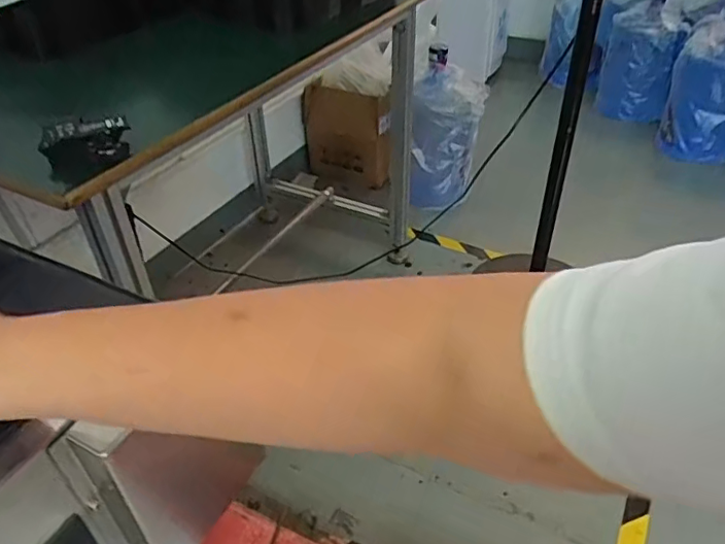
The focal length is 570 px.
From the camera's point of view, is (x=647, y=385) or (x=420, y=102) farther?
(x=420, y=102)

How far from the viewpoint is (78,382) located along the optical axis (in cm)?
24.7

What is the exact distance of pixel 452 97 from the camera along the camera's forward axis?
1.66 meters

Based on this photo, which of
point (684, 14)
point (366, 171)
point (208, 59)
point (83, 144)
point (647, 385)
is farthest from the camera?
point (684, 14)

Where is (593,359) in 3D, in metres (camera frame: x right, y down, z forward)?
(0.077, 0.029, 0.191)

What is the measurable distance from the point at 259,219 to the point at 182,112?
0.76m

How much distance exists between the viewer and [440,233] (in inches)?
74.49

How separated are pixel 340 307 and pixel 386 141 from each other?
173.5cm

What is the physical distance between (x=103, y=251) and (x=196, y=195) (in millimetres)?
932

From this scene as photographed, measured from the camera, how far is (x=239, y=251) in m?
1.80

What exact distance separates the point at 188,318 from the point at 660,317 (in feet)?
0.60

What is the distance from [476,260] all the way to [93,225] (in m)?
1.20

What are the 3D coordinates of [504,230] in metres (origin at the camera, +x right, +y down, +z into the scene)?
(0.441, -0.130, 1.790)

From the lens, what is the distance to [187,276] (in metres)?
1.56

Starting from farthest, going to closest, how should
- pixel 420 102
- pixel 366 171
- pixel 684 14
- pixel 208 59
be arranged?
pixel 684 14
pixel 366 171
pixel 420 102
pixel 208 59

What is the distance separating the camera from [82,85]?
3.174 ft

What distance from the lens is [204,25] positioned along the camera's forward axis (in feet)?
3.19

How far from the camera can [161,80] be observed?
3.319 ft

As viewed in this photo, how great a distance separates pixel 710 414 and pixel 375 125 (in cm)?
190.2

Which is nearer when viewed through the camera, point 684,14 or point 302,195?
point 302,195

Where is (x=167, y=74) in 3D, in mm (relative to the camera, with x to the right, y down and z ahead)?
(-344, -348, 1013)

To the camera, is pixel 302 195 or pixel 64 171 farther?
pixel 302 195

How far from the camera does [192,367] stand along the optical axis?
240 mm
